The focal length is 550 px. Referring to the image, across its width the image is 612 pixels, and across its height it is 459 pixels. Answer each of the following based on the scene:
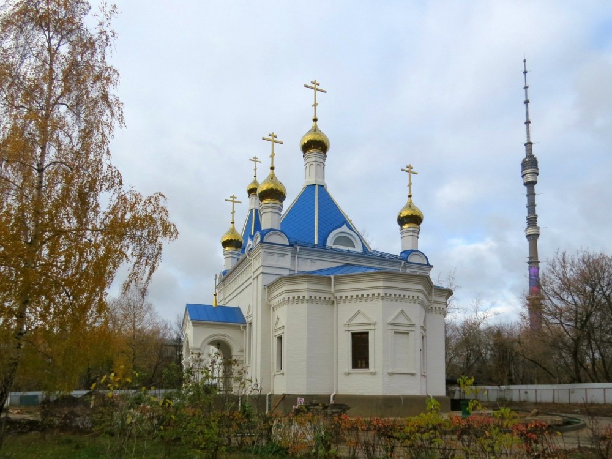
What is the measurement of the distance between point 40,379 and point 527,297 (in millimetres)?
26918

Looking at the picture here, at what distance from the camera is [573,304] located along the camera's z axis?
26.4 m

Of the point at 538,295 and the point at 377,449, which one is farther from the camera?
the point at 538,295

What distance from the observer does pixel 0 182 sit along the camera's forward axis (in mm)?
8820

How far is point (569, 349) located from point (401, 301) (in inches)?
634

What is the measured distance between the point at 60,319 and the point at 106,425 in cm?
184

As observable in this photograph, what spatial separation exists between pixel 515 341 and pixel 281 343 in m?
21.1

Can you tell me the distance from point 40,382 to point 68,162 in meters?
3.79

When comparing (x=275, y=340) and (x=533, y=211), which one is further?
(x=533, y=211)

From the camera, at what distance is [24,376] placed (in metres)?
8.94

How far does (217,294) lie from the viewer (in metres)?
26.3

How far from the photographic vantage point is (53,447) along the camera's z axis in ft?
31.4

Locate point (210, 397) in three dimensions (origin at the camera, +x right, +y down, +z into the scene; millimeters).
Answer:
(-1420, 2507, 8250)

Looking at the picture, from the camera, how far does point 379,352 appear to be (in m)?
15.1

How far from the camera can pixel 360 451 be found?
8008mm

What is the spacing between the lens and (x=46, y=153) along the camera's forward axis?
30.7ft

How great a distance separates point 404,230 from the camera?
21.0 metres

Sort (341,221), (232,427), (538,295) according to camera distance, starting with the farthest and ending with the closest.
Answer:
(538,295), (341,221), (232,427)

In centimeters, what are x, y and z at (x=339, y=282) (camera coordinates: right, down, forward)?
(99, 155, 1614)

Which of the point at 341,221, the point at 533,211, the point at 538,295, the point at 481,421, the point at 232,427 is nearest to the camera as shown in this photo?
the point at 481,421

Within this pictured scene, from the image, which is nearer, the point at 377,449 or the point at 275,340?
the point at 377,449

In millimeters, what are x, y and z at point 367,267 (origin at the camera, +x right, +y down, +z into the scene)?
(1947, 1211, 17500)

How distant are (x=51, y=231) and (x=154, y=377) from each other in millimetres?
30495
